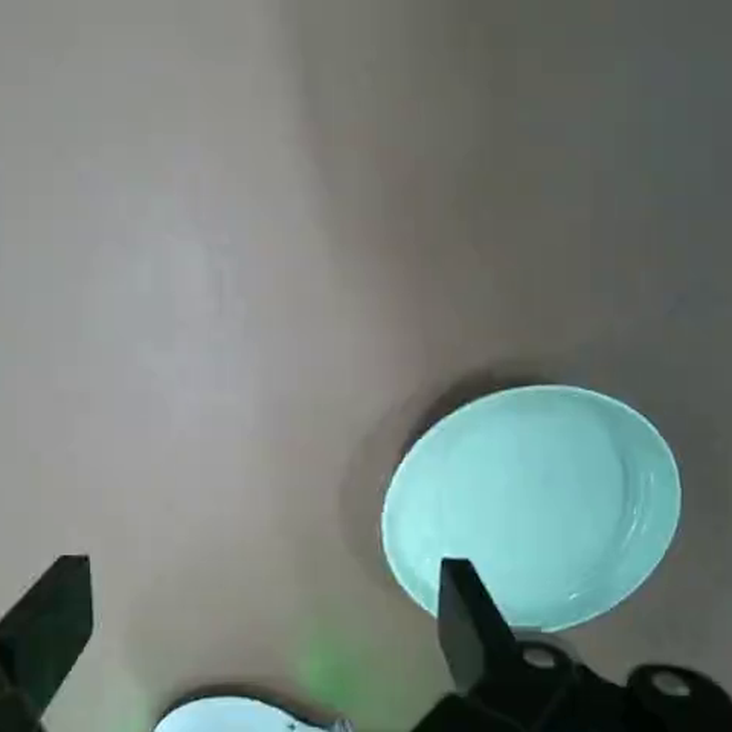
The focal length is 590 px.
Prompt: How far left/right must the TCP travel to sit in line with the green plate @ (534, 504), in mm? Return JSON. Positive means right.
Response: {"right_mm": 168}

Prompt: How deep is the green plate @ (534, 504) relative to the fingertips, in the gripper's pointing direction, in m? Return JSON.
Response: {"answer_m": 0.251}

